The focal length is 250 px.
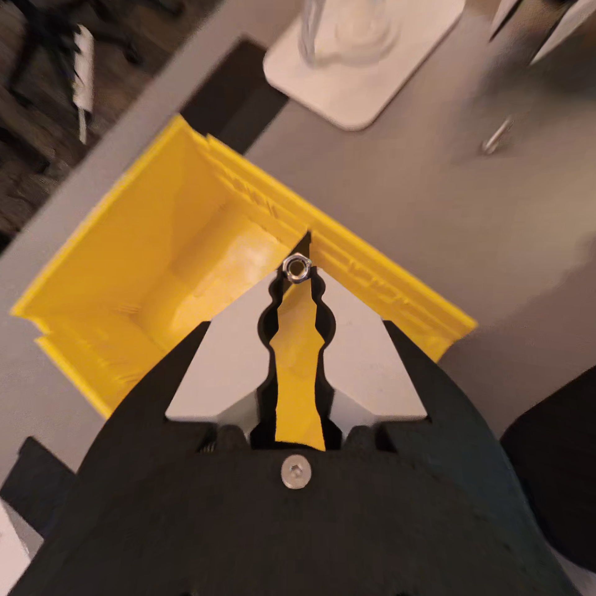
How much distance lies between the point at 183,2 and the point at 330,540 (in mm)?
2090

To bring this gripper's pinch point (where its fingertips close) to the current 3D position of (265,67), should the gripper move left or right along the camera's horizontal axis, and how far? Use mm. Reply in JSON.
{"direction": "left", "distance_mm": 42}

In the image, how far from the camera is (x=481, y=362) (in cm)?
25.0

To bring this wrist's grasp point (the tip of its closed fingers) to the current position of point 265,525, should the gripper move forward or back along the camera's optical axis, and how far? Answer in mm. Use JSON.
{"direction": "back", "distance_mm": 109}

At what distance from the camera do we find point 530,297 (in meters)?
0.254

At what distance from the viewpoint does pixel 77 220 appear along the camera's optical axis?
0.333 metres

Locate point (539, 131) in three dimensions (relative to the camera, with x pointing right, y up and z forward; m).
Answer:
(0.267, 0.184, 0.276)

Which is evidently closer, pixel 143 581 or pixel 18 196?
pixel 143 581

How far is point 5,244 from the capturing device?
115.8cm

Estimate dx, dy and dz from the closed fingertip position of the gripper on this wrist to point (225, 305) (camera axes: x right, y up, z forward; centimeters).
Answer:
(-8.3, -2.4, 13.5)

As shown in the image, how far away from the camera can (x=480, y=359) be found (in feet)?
0.823

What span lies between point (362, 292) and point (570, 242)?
0.223 m

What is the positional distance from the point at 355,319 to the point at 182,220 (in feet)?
0.819

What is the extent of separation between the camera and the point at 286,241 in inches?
10.89

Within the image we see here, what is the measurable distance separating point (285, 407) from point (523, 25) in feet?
1.708

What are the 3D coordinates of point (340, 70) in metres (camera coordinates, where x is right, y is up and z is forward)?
(0.053, 0.285, 0.312)

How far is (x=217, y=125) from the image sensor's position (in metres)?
0.328

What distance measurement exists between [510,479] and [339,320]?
59mm

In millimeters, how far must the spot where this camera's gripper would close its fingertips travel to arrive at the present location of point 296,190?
189

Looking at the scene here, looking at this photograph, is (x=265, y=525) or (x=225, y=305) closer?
(x=265, y=525)

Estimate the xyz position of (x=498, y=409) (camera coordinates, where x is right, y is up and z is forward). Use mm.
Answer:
(195, -108, 242)

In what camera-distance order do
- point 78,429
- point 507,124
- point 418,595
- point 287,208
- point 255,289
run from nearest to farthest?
point 418,595, point 255,289, point 287,208, point 507,124, point 78,429

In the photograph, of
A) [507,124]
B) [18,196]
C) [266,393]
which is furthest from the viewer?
[18,196]

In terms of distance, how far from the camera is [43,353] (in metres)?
0.316

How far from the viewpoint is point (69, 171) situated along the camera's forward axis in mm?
1207

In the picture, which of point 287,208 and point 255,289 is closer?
point 255,289

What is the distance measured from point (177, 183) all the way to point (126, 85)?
1572mm
